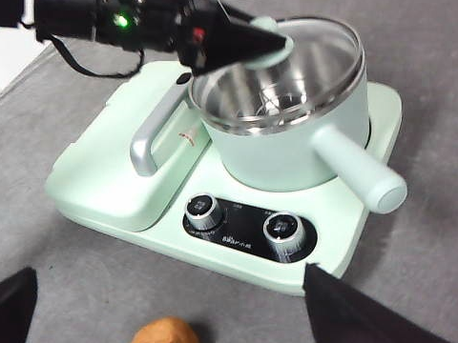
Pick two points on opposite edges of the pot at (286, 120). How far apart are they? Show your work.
Real size ~ 13.6 cm
Opposite edges: (219, 152), (367, 106)
Apparent size = sqrt((367 - 219)**2 + (152 - 106)**2) = 155 px
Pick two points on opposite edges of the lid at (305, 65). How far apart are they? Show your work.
Real size ~ 14.1 cm
Opposite edges: (214, 126), (355, 33)
Apparent size = sqrt((355 - 214)**2 + (126 - 33)**2) = 169 px
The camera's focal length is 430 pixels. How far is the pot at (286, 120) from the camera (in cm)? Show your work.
Distance = focal length * real size / apparent size = 430 * 13.6 / 155 = 37.7 cm
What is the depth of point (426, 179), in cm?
42.8
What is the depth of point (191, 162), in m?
0.477
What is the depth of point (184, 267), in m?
0.469
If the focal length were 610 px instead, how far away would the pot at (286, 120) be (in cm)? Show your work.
Distance = focal length * real size / apparent size = 610 * 13.6 / 155 = 53.5 cm
